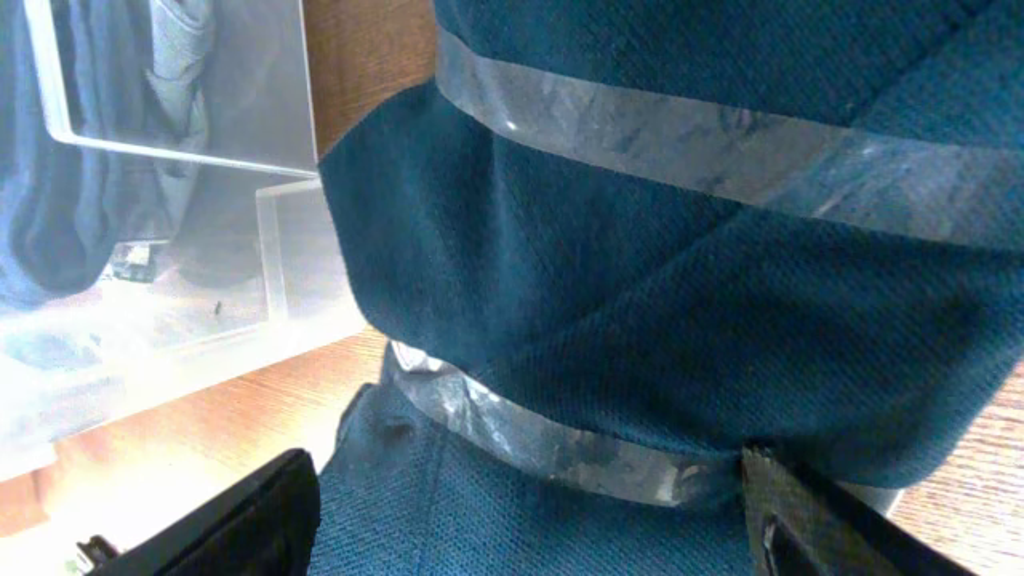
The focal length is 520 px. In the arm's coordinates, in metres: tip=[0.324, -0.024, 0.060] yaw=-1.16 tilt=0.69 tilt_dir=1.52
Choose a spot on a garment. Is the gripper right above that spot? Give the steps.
Garment: at (695, 322)
Where the gripper would land: (511, 473)
Offset right in the picture ≈ 0.030 m
Offset up in the picture ≈ 0.032 m
Picture right, in the arm's axes = (cos(yaw), sin(yaw)) = (cos(-1.16), sin(-1.16)) = (0.399, -0.917)
Picture up, in the arm's axes = (-sin(yaw), cos(yaw)) = (0.917, 0.399)
Move = offset right · picture right + offset up · picture up = 0.030 · (0.399, -0.917) + 0.032 · (0.917, 0.399) = (0.041, -0.015) m
New position = tip + move = (0.324, -0.024) + (0.041, -0.015) = (0.365, -0.039) m
Length of the move = √(0.041² + (-0.015)²) = 0.044 m
Lined up (within 0.02 m)? 0.044 ≥ 0.02, so no
